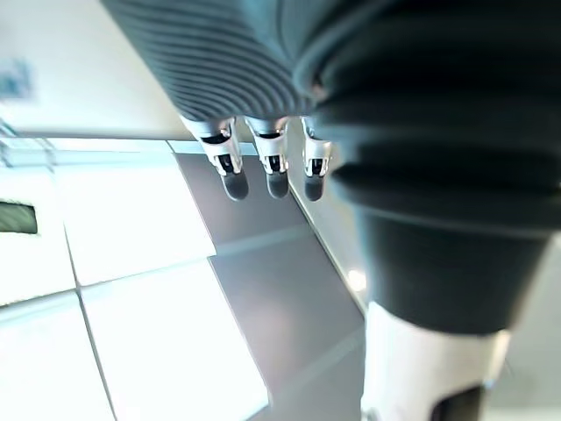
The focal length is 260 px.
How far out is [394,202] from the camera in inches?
2.42

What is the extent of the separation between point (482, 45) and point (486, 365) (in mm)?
80

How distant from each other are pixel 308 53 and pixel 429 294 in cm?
6.6

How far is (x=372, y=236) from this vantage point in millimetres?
72

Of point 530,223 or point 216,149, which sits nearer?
point 530,223

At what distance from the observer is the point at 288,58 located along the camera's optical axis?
0.198 feet

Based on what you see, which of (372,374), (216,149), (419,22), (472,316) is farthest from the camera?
(216,149)

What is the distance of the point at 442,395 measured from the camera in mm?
79

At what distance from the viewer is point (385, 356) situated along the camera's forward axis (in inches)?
3.32

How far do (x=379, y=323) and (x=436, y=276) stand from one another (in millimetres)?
25

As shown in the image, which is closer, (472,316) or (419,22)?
(419,22)

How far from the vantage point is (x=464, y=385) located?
0.253ft

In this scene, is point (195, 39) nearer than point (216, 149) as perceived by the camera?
Yes

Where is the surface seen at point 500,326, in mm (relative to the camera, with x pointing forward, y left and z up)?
(70, -56, -28)

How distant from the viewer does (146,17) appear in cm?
6.0

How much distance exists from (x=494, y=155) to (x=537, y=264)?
0.03 m

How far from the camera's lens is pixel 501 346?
7.8cm

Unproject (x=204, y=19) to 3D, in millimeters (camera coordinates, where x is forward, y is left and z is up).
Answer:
(58, 18, 43)

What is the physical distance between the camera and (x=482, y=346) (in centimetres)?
7.3

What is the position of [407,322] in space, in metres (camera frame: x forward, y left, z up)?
(0.077, -0.034, -0.030)

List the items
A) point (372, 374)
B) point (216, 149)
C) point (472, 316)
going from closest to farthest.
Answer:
1. point (472, 316)
2. point (372, 374)
3. point (216, 149)

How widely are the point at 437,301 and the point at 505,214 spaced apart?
0.090 ft
